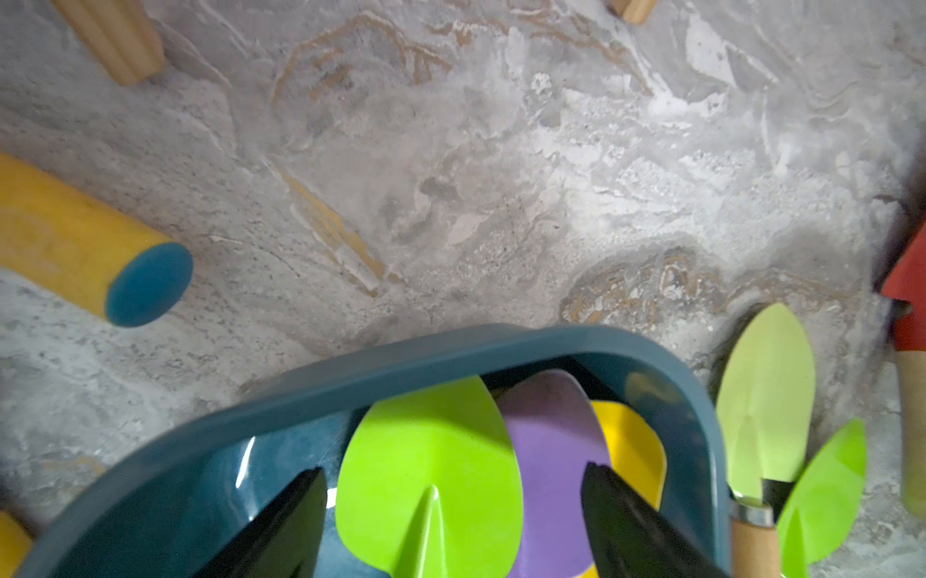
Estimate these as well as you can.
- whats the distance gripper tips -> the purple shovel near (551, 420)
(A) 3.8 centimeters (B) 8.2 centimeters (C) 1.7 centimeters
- A
